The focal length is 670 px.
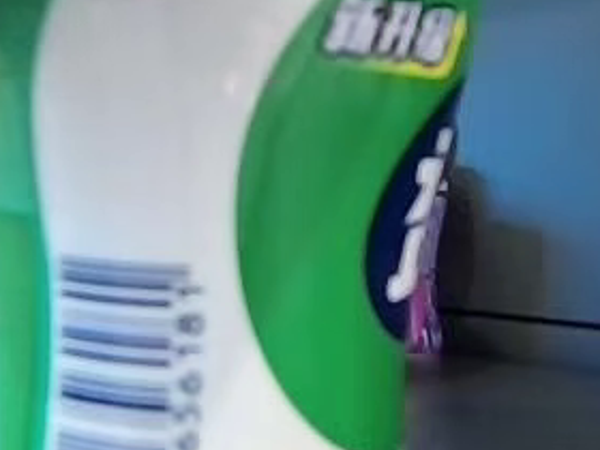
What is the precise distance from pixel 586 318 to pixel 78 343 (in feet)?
0.94

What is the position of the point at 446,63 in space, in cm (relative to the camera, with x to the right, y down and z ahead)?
(1.3, -1.5, 6.3)

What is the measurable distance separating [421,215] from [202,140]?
0.077ft

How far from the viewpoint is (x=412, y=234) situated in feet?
0.22

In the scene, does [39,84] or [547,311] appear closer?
[39,84]

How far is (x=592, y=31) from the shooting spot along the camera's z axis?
12.01 inches

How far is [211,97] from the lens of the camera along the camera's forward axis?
2.10 inches

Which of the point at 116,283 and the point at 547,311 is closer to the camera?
the point at 116,283

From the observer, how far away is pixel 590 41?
305 mm

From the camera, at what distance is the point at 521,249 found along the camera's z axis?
1.049ft

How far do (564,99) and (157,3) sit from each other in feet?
0.96

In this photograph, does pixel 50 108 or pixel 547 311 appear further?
pixel 547 311

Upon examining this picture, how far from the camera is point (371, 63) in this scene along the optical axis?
5.7 centimetres

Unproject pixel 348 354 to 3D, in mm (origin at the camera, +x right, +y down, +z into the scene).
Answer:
(4, 11, 63)

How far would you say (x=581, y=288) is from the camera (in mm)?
306

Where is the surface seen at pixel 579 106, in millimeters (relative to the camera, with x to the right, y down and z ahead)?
(122, -53, 307)

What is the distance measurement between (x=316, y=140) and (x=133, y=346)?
0.074ft

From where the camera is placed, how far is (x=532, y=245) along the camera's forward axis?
1.041 ft

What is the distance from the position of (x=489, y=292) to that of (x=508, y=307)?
0.01 m

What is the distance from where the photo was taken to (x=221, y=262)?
0.06 m
